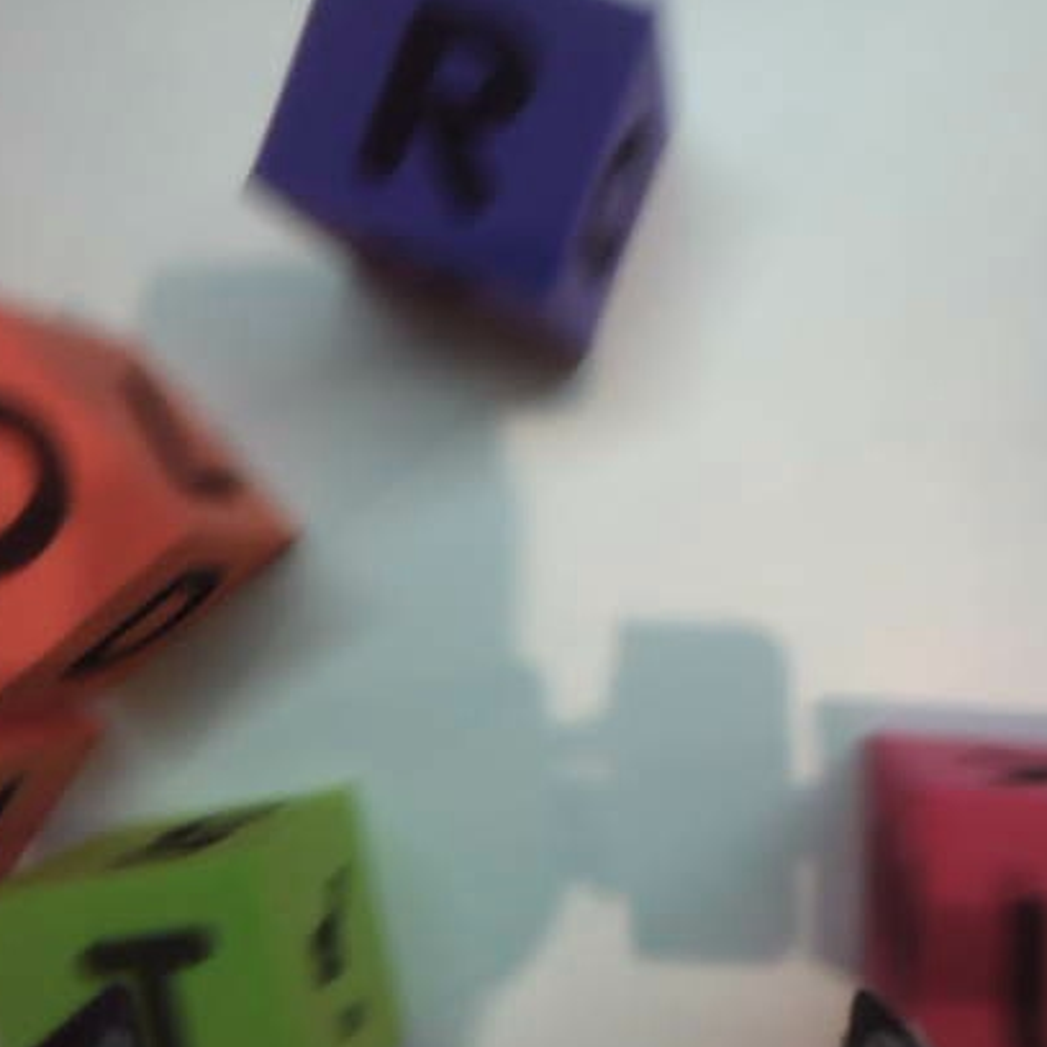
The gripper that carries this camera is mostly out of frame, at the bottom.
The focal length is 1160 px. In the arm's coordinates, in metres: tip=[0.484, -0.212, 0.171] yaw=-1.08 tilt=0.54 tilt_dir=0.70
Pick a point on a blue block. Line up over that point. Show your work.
Blue block: pixel (470, 121)
Going straight down, the gripper lands at: (630, 784)
Error right in the image ≈ -0.022 m
Error up in the image ≈ 0.106 m
Image right, in the arm's axes = (cos(yaw), sin(yaw)) = (cos(-1.08), sin(-1.08)) = (0.471, -0.882)
Image up, in the arm's axes = (-sin(yaw), cos(yaw)) = (0.882, 0.471)
Move = error right × image right + error up × image up = -0.022 × (0.471, -0.882) + 0.106 × (0.882, 0.471) = (0.083, 0.069) m
New position = tip + move = (0.484, -0.212) + (0.083, 0.069) = (0.567, -0.143) m
Length of the move = √(0.083² + 0.069²) = 0.108 m
Already lined up (within 0.02 m)? 0.108 ≥ 0.02, so no
